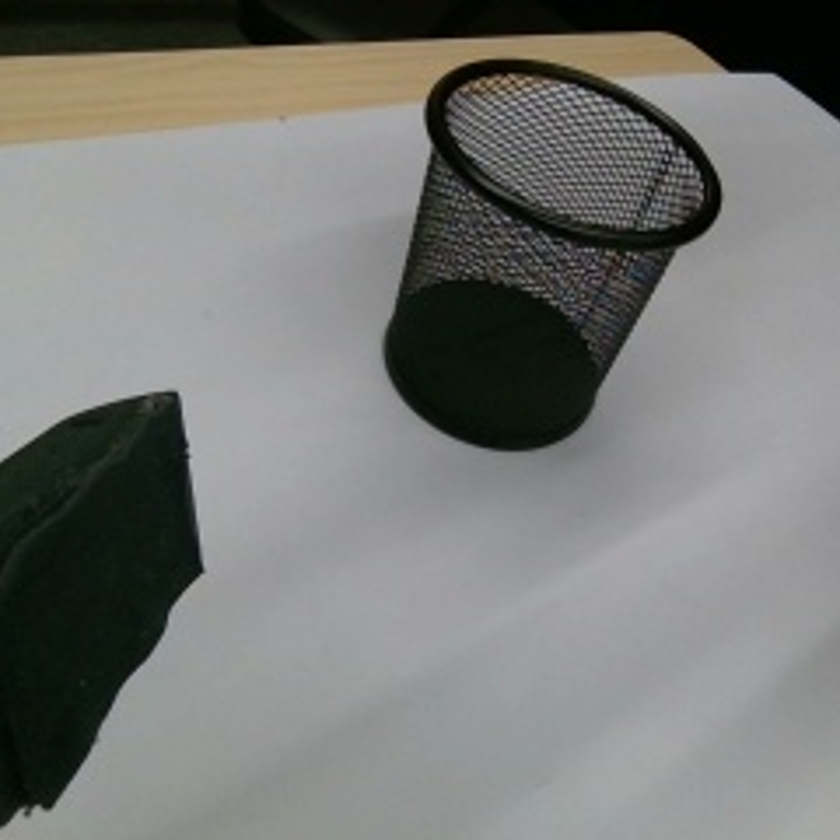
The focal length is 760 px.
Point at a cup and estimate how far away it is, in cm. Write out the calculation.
Location: (572, 183)
Opposite edges: (413, 403), (617, 85)
Size in pixels = sqrt((617 - 413)**2 + (403 - 85)**2) = 378 px
Physical size ~ 12.6 cm
Distance = focal length * physical size / size in pixels = 760 * 12.6 / 378 = 25.3 cm
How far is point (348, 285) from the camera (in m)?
0.30
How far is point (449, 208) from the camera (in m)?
0.21
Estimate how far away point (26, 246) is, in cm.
26.6
